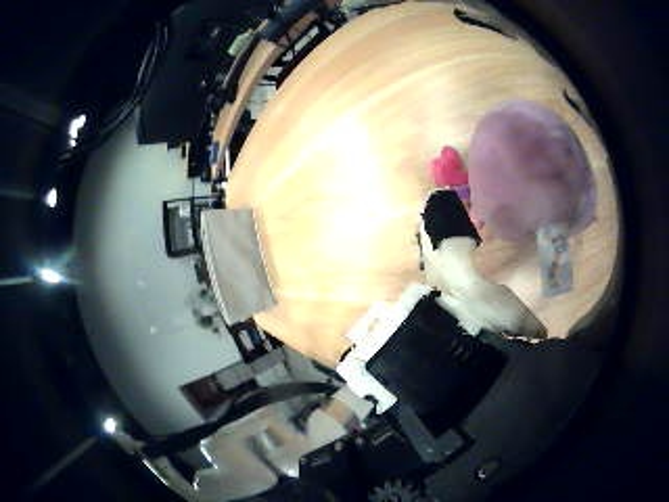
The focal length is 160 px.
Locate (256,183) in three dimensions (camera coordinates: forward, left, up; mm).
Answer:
(434, 230, 196)

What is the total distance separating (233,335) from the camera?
2087 mm

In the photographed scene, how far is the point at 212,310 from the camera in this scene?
80.01 inches

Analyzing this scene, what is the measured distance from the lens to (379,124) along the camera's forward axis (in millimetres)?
167

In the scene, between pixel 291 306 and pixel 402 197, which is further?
pixel 291 306

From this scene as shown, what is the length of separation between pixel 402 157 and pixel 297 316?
41.8 cm

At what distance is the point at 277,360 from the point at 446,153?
3546mm

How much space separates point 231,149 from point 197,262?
1.818 metres

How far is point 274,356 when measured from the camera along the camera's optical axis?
254.3 cm

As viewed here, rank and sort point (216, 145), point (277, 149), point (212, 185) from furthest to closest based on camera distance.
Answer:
point (212, 185)
point (216, 145)
point (277, 149)

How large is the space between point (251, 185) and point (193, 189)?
303.4cm

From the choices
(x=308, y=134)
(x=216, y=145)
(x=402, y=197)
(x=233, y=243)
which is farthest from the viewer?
(x=216, y=145)

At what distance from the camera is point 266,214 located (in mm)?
414

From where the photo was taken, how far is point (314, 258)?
0.304 metres

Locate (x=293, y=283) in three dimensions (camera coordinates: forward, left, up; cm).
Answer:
(37.7, 9.3, -8.9)

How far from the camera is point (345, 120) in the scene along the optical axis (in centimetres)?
19.8

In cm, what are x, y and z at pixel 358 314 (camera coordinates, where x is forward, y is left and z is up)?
(25.3, -4.6, -11.5)

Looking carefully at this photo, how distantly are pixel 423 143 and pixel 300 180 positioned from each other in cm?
22.4

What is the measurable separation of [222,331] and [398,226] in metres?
2.981

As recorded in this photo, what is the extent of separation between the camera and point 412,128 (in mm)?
142

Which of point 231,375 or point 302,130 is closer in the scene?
point 302,130

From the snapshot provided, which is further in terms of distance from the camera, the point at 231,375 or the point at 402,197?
the point at 231,375

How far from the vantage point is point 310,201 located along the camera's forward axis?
28.3 centimetres
